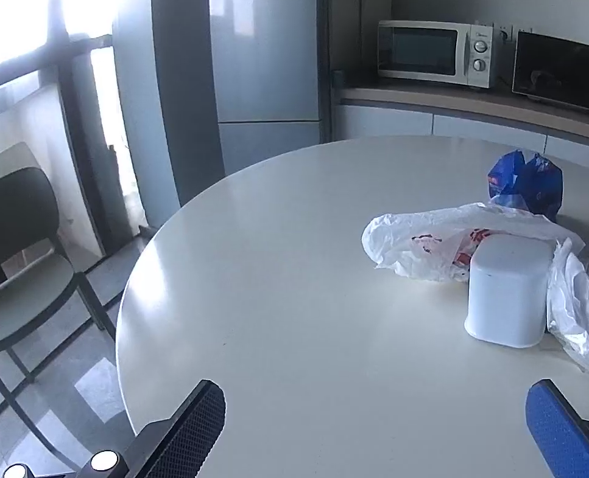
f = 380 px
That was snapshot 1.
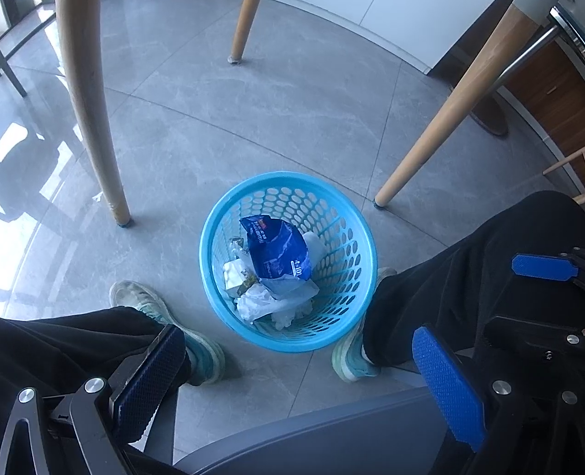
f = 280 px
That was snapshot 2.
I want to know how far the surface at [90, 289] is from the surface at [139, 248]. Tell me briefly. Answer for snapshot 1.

About 1.02m.

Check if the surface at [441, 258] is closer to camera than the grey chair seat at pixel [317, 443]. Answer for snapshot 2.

No

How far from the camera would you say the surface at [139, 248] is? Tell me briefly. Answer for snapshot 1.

1.98m, roughly.

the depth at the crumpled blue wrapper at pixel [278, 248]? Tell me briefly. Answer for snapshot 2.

That's 0.46m.

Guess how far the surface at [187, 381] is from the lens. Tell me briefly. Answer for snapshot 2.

Close to 0.42m.

